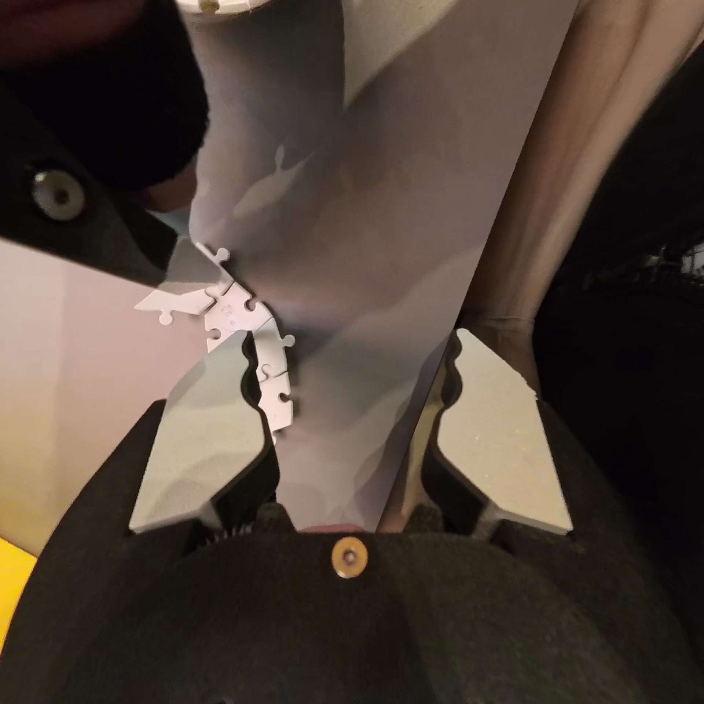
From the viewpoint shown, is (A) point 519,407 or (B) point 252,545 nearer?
(B) point 252,545

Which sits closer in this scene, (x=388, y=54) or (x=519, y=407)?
(x=519, y=407)

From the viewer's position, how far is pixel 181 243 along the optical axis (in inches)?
2.98

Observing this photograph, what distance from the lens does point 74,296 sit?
0.15 m

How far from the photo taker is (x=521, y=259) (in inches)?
5.83

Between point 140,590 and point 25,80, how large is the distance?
77 mm

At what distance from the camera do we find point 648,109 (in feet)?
0.41

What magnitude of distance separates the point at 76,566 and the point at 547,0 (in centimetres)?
21.9

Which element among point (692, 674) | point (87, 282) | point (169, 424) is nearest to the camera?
point (692, 674)

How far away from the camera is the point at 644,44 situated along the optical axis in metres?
0.12

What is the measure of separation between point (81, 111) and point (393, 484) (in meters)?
0.18

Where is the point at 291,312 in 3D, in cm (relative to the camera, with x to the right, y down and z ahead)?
(-2.9, -1.9, 14.3)

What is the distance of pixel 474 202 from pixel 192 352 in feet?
0.49

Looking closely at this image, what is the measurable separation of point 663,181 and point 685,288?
0.04 meters

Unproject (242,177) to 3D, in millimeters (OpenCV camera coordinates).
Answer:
(-49, -78, 132)

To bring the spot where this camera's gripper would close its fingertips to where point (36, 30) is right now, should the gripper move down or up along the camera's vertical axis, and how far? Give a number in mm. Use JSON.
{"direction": "up", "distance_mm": 31}

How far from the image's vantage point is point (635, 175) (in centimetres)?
11.9

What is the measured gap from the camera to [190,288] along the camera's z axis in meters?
0.11

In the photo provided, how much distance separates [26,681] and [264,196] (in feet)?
0.48

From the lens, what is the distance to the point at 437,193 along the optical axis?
129 millimetres

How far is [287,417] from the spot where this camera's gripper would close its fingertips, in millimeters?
56

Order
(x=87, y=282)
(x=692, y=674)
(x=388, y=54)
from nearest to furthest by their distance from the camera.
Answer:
(x=692, y=674) → (x=388, y=54) → (x=87, y=282)

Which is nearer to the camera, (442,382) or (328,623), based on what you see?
(328,623)

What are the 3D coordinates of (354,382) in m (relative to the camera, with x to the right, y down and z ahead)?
(0.001, 0.016, 0.149)

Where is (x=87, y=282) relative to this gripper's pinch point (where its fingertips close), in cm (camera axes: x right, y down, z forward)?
(-13.0, -2.3, 0.2)

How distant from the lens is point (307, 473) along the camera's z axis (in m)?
0.16

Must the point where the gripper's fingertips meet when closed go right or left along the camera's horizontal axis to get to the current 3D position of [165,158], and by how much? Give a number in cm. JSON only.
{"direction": "left", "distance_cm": 3.8}
